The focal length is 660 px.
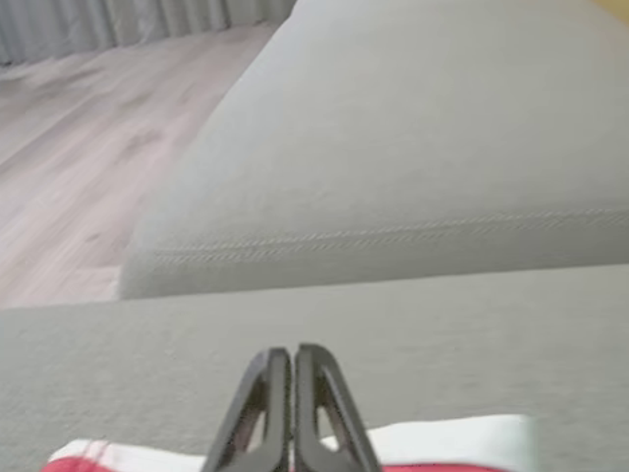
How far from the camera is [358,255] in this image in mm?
503

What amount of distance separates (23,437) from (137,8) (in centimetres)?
358.2

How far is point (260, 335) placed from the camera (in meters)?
0.317

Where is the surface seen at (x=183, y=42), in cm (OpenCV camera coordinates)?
(-64.4, -93.7, 334.2)

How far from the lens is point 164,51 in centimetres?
323.5

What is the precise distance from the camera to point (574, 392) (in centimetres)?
24.4

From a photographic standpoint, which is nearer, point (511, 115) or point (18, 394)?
point (18, 394)

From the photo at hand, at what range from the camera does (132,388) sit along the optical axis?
290mm

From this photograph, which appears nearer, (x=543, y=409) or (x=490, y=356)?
(x=543, y=409)

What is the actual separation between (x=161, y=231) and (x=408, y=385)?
0.340 m

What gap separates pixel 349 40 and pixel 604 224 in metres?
0.551

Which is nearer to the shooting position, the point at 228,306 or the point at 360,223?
the point at 228,306

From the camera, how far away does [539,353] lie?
0.888 feet

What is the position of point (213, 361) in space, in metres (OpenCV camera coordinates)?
(-0.047, 0.058, 0.302)

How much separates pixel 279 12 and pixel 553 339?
3.420 m

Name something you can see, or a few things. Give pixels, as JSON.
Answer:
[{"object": "white band", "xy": [452, 441]}]

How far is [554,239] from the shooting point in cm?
48.3

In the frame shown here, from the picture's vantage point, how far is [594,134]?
54.2 centimetres
